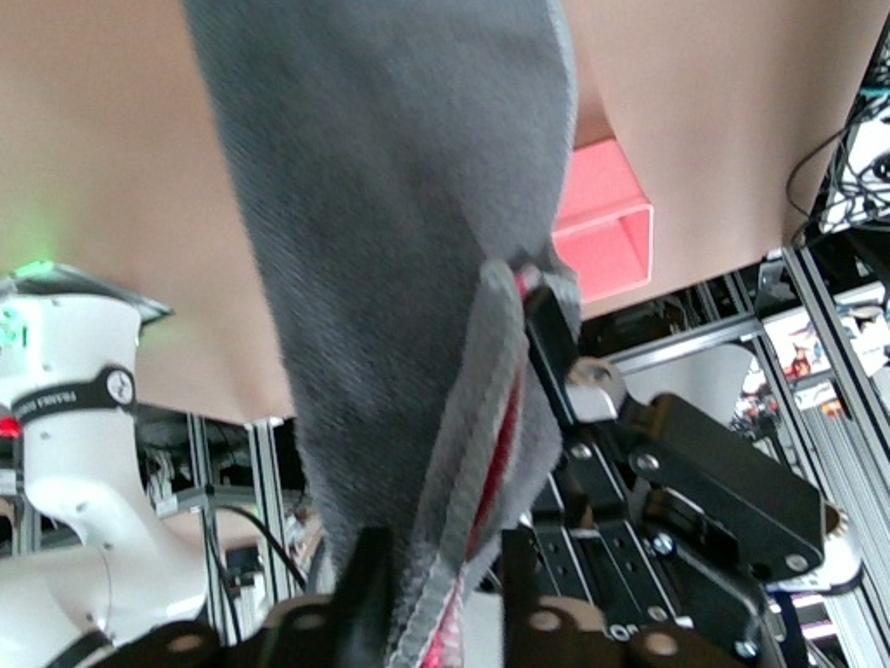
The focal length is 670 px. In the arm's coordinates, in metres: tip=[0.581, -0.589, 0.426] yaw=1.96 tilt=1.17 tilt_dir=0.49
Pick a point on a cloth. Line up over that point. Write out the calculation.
Cloth: at (395, 239)
Spot straight below the gripper: (423, 476)
Gap right in the image ≈ 0.008 m (measured parallel to the ground, though from here the point appears left of the landing spot)
Gap up in the image ≈ 0.009 m
Image right, in the arm's axes = (cos(yaw), sin(yaw)) = (cos(1.96), sin(1.96)) = (-0.379, 0.925)
Image up, in the arm's axes = (-sin(yaw), cos(yaw)) = (-0.925, -0.379)
Move = gap right × image right + gap up × image up = 0.008 × (-0.379, 0.925) + 0.009 × (-0.925, -0.379) = (-0.011, 0.004) m
Target = tip + move = (0.581, -0.589) + (-0.011, 0.004) = (0.570, -0.585) m
Distance to move = √((-0.011)² + 0.004²) = 0.012 m
Lined up to begin with (within 0.02 m)? 0.012 < 0.02, so yes
